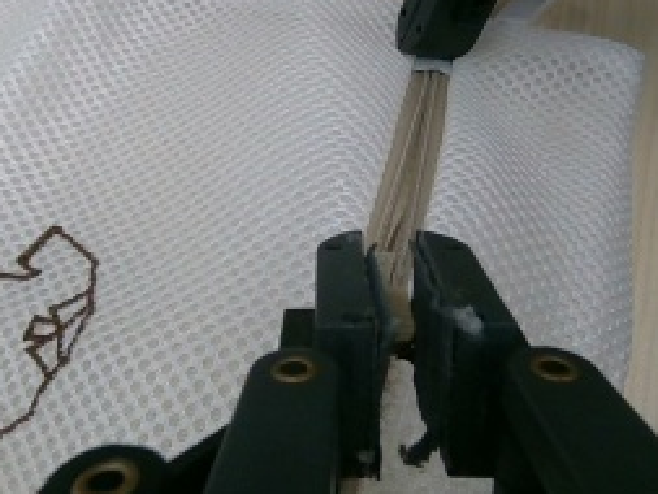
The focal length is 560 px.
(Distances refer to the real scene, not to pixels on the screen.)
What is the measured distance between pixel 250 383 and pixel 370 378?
0.061 feet

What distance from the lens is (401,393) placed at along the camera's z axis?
12.9 cm

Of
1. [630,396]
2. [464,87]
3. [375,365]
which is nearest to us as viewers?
[375,365]

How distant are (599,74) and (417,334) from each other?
137 millimetres

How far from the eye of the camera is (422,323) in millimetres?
89

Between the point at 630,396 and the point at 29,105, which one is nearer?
the point at 630,396

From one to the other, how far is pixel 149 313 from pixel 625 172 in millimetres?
151

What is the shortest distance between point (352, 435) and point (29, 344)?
4.40 inches

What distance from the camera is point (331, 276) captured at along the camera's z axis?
0.091 metres

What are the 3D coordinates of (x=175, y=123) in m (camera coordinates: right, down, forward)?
(-0.051, -0.041, 0.187)

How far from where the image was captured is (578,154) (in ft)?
0.573

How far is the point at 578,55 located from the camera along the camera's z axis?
185 mm

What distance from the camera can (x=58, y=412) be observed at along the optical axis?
14.5 cm

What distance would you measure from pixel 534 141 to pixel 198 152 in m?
0.107

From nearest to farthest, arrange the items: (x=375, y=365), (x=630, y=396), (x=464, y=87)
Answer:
(x=375, y=365), (x=630, y=396), (x=464, y=87)

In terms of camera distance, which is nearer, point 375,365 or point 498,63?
point 375,365

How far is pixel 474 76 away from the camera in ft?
0.617

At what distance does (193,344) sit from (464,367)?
0.311 ft

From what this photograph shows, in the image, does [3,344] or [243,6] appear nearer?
[3,344]

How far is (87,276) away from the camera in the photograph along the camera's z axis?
162mm

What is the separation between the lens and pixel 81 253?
0.165m

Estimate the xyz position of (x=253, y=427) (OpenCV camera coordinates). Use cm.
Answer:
(-0.8, 2.0, 6.2)

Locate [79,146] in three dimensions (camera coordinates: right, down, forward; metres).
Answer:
(-0.080, -0.032, 0.182)
